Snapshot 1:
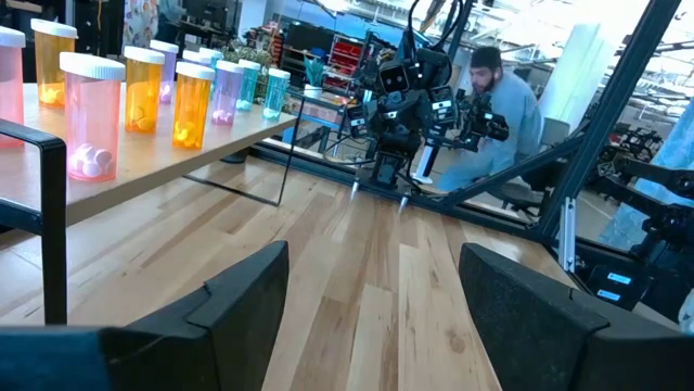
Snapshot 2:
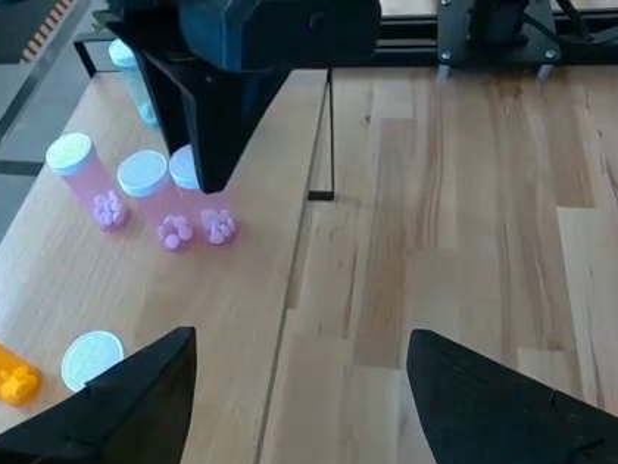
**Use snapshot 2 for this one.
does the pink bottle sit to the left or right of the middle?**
left

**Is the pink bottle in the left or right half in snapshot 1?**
left

